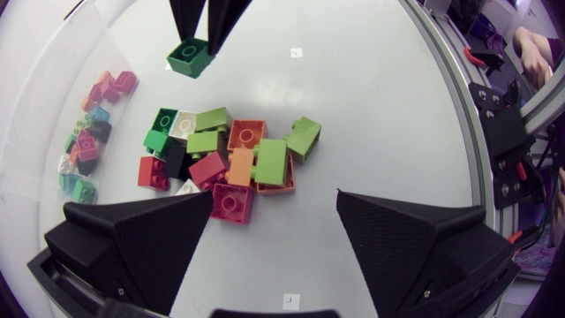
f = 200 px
From this photo, how wide is the green brick at 269,170? Reply in plain English.
My estimate is 2.1 centimetres.
Which is nearest the camera out of the orange duplo brick at 238,175 and the green brick at 269,170? Reply in plain English.
That's the green brick.
Estimate the distance that separates the orange duplo brick at 238,175 and the green brick at 269,170. Reply in plain English.
They're about 3.6 centimetres apart.
Give the true size of the green brick at 269,170 along its longest axis. Reply in plain English.
Best guess, 3.1 centimetres.
